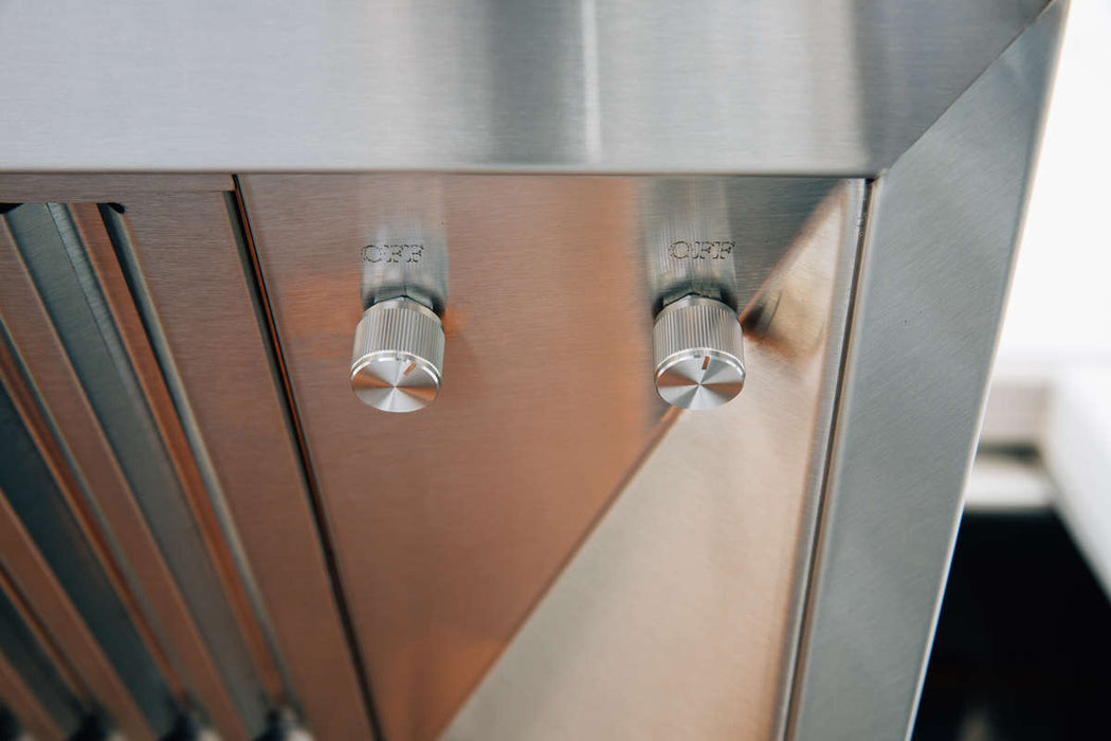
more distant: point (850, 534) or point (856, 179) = point (850, 534)
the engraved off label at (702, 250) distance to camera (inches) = 11.3
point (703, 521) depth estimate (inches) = 13.4
